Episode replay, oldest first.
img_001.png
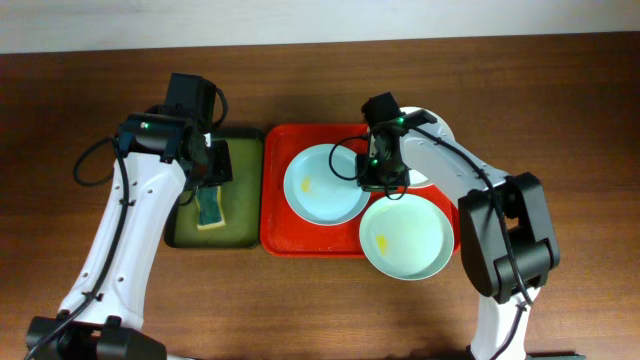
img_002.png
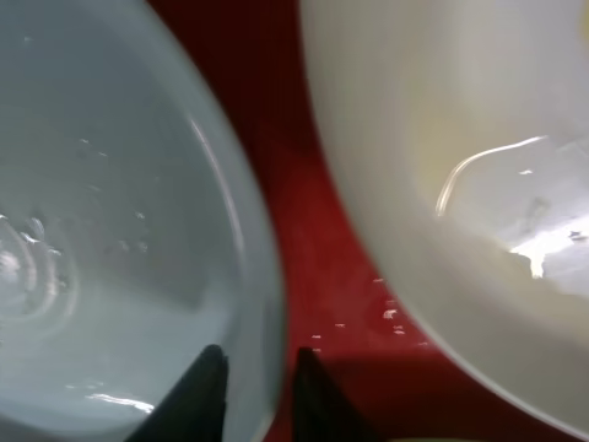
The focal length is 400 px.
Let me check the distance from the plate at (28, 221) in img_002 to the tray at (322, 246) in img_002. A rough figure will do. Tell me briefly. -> approx 0.08m
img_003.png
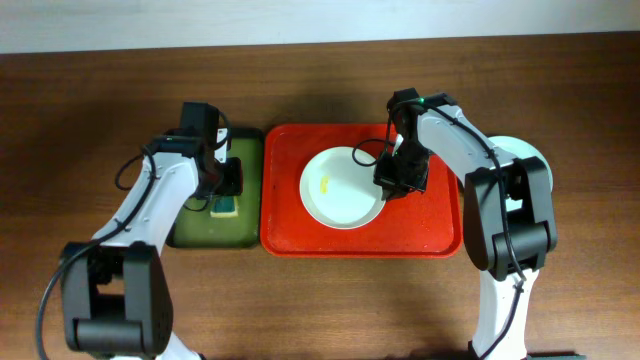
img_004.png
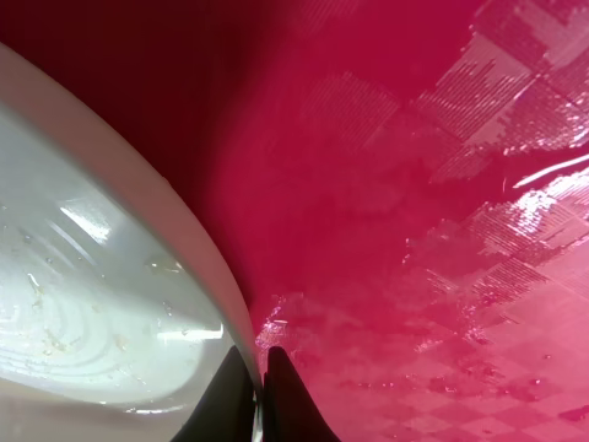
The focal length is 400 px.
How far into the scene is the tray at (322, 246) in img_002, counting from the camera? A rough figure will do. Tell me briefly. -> It's roughly 0.10m from the lens.
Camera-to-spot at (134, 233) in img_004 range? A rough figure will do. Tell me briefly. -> Maybe 0.08m.
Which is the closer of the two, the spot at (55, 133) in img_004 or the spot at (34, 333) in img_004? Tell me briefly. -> The nearer one is the spot at (55, 133) in img_004.
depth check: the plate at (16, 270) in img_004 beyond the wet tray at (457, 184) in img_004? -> yes
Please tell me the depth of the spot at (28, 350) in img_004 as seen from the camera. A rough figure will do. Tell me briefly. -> Around 0.13m.
